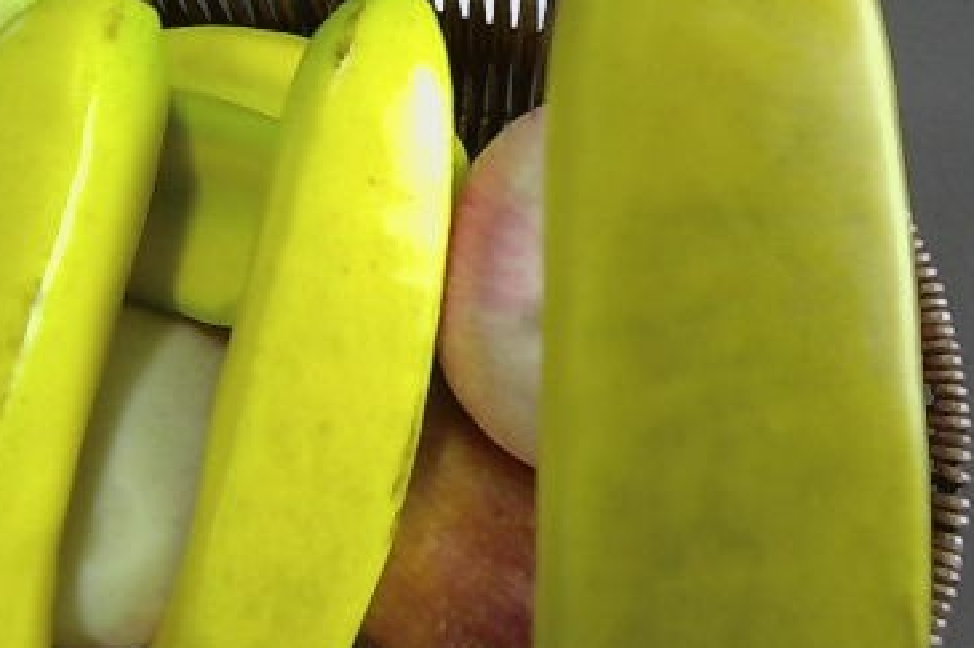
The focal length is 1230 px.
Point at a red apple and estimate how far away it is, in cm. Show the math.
Location: (492, 300)
Edges: (486, 434), (497, 133)
Size in the image = sqrt((497 - 486)**2 + (434 - 133)**2) = 301 px
Actual size ~ 6.1 cm
Distance = focal length * actual size / size in the image = 1230 * 6.1 / 301 = 24.9 cm
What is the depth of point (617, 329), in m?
0.106
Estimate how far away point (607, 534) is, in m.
0.105
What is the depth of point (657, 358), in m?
0.104
